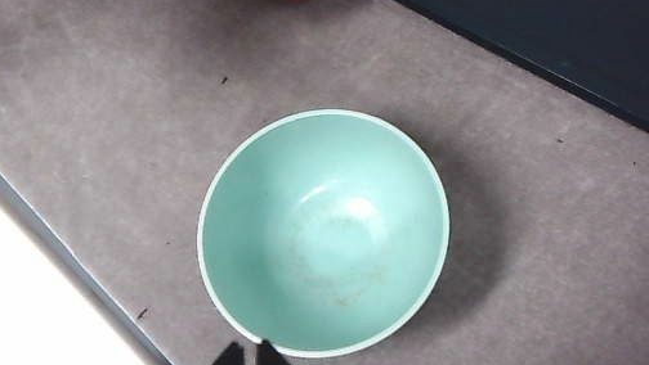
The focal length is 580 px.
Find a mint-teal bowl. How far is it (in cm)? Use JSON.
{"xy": [323, 229], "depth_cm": 32.4}
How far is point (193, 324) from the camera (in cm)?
34.0
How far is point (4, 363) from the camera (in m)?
0.377
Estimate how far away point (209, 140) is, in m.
0.369
